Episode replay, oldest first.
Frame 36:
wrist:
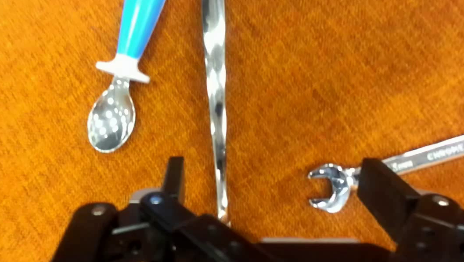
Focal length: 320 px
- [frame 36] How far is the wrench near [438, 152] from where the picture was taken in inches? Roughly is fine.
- approx. 7 in
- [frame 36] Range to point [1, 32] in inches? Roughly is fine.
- approx. 8 in
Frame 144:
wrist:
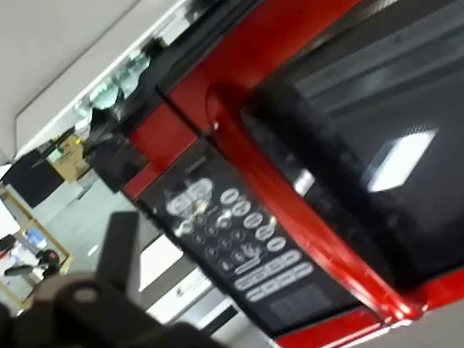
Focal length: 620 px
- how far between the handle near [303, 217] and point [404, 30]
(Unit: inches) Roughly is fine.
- approx. 5 in
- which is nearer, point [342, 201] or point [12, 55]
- point [12, 55]
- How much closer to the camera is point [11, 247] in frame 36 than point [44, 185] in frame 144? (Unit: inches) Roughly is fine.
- 128 in
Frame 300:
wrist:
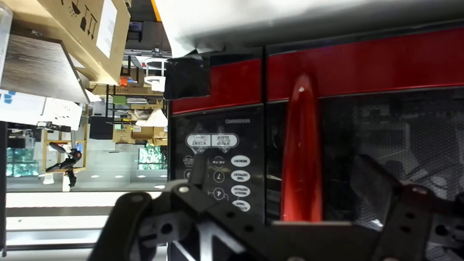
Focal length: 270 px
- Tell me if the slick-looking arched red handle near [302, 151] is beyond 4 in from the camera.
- yes
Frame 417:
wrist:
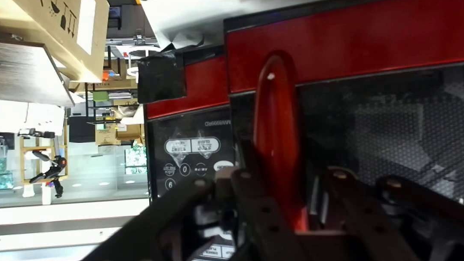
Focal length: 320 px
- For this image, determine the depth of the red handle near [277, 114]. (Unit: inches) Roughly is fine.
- approx. 6 in
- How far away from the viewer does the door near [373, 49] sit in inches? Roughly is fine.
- approx. 7 in
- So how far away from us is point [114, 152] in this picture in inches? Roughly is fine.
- approx. 185 in
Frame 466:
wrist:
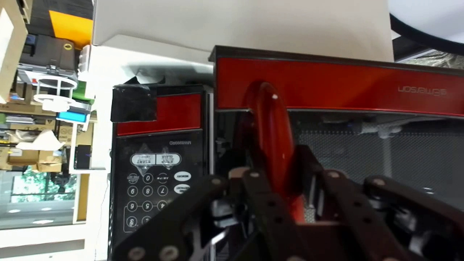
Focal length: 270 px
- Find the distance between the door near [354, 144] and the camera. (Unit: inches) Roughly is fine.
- approx. 11 in
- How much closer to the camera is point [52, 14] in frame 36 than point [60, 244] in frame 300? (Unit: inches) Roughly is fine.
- 139 in
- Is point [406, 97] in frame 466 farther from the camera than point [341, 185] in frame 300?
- yes
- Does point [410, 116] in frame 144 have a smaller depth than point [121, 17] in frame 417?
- yes
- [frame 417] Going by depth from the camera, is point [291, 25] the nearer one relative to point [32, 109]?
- yes
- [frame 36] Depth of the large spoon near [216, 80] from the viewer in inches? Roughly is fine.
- approx. 7 in
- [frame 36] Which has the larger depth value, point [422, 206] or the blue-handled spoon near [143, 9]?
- the blue-handled spoon near [143, 9]
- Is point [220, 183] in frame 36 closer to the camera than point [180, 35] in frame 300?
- yes
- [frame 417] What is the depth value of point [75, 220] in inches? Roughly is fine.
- approx. 167 in
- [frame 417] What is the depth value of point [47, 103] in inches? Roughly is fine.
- approx. 39 in
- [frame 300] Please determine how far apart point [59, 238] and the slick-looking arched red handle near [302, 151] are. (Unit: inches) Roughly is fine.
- approx. 180 in
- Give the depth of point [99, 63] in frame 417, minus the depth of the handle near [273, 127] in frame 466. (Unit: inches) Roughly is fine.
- 41 in
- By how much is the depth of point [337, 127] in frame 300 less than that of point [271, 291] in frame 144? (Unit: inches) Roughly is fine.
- 12 in
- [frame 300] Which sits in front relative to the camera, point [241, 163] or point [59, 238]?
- point [241, 163]
